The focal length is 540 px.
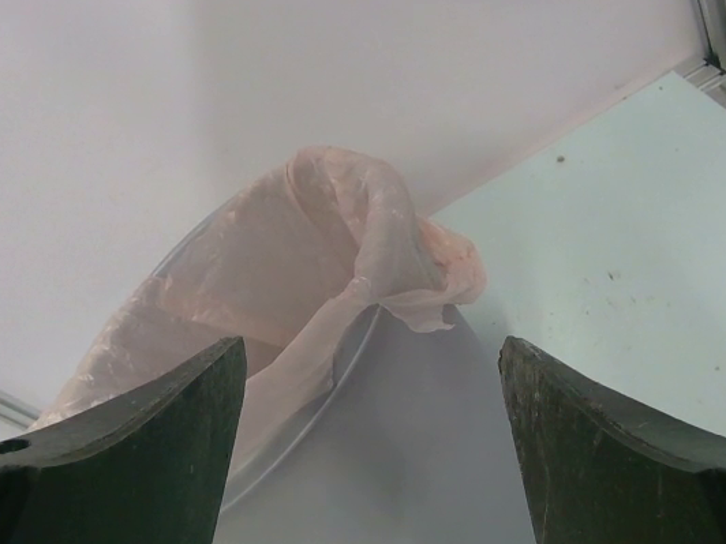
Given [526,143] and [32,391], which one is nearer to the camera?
[526,143]

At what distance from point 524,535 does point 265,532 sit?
0.605 ft

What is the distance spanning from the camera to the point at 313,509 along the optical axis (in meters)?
0.231

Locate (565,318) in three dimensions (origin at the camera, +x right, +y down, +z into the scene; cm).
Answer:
(18.4, 4.2, 47.7)

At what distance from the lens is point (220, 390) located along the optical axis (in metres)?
0.126

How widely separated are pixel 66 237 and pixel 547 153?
64.2cm

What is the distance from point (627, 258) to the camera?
47.8cm

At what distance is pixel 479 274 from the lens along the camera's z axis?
281 mm

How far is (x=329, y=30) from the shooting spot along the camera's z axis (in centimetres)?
58.0

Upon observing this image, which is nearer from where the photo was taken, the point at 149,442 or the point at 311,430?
the point at 149,442

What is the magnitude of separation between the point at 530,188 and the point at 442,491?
44.6cm

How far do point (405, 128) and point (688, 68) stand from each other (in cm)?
33.0

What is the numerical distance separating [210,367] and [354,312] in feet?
0.310

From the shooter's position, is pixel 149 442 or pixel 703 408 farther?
pixel 703 408

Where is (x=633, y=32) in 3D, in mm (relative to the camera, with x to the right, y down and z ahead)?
(303, -268, 593)

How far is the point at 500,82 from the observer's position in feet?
2.041

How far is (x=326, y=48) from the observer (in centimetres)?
59.1

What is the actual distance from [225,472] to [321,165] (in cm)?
21.9

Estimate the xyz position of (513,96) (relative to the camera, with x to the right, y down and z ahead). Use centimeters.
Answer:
(17.9, -20.8, 63.4)

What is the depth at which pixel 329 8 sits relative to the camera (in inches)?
22.30

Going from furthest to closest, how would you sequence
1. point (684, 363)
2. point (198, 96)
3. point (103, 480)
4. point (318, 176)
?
point (198, 96) > point (684, 363) > point (318, 176) > point (103, 480)

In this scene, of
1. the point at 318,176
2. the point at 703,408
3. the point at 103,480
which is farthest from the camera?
the point at 703,408

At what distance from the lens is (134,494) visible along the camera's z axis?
8.2 cm
